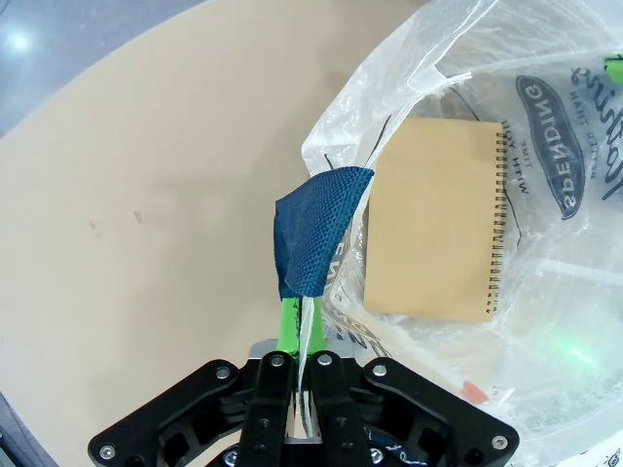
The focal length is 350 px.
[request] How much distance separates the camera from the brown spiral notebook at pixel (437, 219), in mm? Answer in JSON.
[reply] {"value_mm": 232}
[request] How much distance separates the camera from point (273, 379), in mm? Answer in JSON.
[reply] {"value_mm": 100}
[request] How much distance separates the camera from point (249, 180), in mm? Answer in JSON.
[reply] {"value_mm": 362}
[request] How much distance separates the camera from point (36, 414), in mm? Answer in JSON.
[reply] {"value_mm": 343}
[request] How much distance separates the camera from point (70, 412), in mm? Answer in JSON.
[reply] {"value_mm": 353}
